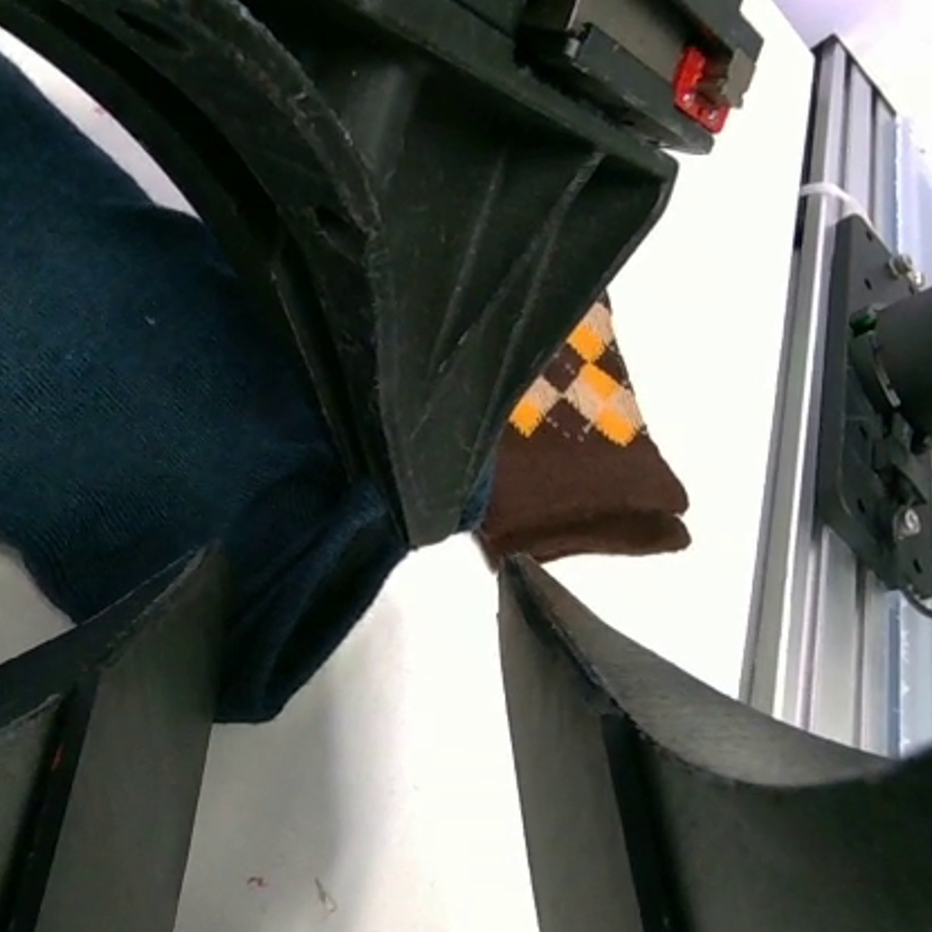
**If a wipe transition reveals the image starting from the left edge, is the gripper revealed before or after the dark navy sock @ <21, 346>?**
after

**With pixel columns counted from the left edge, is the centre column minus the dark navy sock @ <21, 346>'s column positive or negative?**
positive

